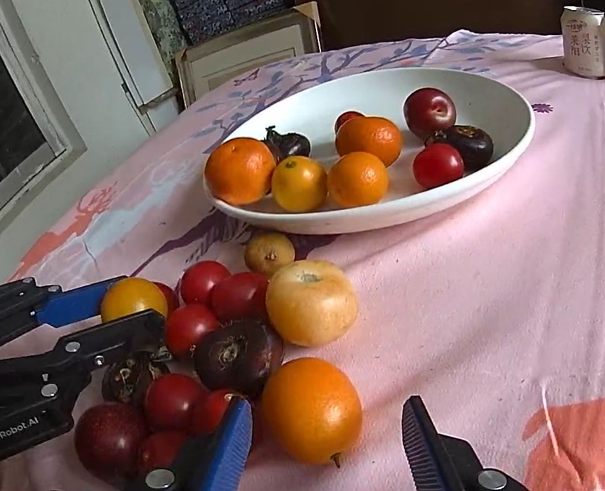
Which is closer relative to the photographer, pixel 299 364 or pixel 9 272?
pixel 299 364

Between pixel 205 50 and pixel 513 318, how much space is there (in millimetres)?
1607

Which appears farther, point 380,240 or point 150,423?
point 380,240

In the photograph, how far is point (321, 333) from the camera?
0.16 m

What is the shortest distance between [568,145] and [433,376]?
0.752ft

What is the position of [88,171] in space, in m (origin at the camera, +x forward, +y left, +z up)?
(1.286, 0.806, 0.308)

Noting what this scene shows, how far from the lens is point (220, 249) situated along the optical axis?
269mm

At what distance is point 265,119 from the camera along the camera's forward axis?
14.61 inches

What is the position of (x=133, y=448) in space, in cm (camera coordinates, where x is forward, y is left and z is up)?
(13.5, 7.3, -8.2)

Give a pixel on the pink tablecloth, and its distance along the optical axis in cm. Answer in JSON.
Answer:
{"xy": [577, 258], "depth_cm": 16.3}

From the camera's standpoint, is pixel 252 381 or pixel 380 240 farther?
pixel 380 240

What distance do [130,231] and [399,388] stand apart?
307mm

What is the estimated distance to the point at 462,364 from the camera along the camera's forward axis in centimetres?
14.3

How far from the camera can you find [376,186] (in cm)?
22.0

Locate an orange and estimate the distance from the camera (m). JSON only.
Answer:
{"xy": [311, 409], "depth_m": 0.123}

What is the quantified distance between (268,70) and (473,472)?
0.76 metres

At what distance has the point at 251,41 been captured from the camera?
1311 millimetres

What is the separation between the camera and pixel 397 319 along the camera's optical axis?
0.18 meters

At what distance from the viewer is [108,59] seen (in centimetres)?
128.1
